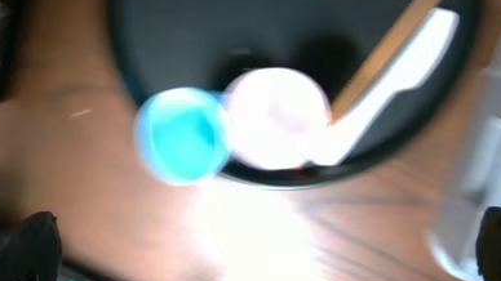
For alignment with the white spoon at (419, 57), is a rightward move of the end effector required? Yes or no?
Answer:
Yes
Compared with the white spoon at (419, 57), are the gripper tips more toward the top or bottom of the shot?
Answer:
The gripper tips are nearer the bottom of the shot than the white spoon at (419, 57).
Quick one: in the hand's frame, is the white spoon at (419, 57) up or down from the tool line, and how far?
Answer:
Shift 5.3 cm down.
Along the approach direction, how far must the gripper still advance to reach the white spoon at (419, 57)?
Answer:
27.5 cm in the pointing direction.
